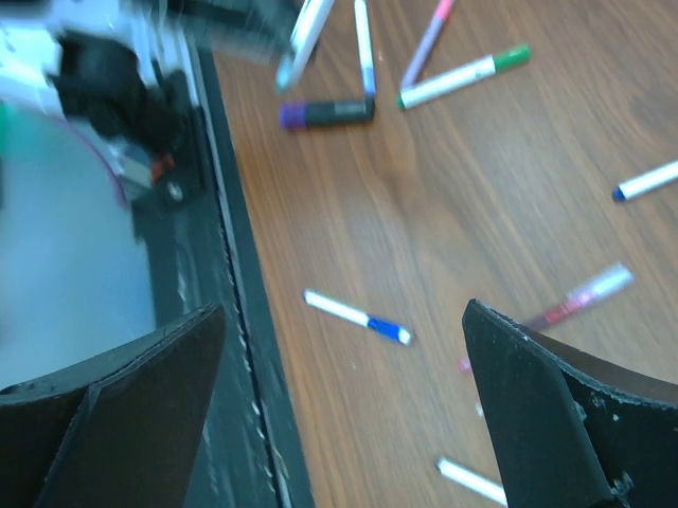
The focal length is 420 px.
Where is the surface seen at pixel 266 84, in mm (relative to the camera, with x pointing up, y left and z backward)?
(208, 95, -489)

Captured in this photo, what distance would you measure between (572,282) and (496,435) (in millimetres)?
235

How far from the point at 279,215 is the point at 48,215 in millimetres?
405

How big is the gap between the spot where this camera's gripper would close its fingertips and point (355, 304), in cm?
23.4

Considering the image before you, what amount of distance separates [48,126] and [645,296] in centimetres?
82.2

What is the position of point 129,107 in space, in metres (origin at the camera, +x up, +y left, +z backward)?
(0.156, 0.221, -0.419)

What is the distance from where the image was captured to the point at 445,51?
1.314 feet

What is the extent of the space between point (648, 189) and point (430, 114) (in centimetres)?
18.9

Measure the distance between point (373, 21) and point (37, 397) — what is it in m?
0.477

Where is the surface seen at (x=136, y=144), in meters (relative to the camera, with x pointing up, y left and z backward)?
(0.135, 0.246, -0.481)

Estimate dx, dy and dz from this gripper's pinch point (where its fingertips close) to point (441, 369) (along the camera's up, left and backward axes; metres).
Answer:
(-0.071, -0.078, -0.190)

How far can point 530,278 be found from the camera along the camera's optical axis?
32.6 cm

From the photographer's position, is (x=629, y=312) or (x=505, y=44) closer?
(x=629, y=312)

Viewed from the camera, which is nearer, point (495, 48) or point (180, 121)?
point (495, 48)

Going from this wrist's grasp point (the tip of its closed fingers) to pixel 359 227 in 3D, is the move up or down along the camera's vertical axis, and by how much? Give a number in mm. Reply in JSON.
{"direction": "up", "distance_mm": 50}

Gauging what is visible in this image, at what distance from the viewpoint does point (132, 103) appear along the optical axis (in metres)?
0.422

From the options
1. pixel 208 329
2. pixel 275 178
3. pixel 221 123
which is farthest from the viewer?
pixel 221 123

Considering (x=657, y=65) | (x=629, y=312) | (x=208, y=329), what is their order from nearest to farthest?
(x=208, y=329), (x=629, y=312), (x=657, y=65)

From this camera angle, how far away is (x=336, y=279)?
396 mm

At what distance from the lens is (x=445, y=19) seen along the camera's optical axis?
404 mm

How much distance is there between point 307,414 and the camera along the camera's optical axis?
14.91 inches

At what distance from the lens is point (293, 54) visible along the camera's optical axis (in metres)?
0.215

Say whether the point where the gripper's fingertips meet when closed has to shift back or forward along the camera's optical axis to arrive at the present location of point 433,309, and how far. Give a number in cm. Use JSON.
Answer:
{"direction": "forward", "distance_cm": 20.3}

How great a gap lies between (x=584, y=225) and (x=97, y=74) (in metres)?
0.450

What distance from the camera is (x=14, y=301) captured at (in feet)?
1.945

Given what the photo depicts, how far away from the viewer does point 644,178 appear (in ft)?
0.992

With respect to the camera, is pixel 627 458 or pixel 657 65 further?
pixel 657 65
